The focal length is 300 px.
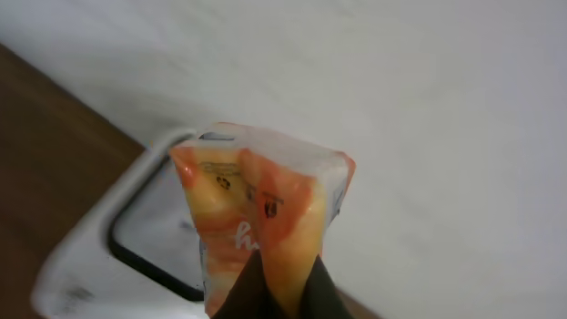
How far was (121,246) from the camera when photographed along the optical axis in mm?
154

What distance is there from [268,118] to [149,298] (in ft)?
0.451

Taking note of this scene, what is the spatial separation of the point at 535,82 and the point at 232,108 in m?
0.189

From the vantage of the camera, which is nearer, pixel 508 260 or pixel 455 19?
pixel 455 19

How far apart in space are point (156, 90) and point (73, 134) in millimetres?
83

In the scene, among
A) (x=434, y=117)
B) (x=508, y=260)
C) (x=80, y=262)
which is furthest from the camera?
(x=508, y=260)

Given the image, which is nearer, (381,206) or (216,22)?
(216,22)

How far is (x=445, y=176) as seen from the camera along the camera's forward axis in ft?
0.675

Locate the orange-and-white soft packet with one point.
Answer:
(257,209)

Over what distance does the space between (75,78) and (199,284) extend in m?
0.219

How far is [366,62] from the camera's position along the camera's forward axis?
0.181 metres

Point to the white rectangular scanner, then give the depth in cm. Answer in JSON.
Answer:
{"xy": [79, 273], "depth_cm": 14.6}

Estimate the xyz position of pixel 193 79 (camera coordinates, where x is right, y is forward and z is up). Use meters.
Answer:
(-0.069, 0.224, 0.061)

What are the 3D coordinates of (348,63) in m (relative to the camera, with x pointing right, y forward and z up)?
(0.040, 0.184, 0.060)

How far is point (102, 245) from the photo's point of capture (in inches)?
5.92

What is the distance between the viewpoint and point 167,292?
15.3cm

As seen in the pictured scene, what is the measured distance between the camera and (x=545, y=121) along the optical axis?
17.0 centimetres

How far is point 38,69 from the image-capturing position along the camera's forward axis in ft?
0.870

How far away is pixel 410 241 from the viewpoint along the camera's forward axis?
9.69 inches
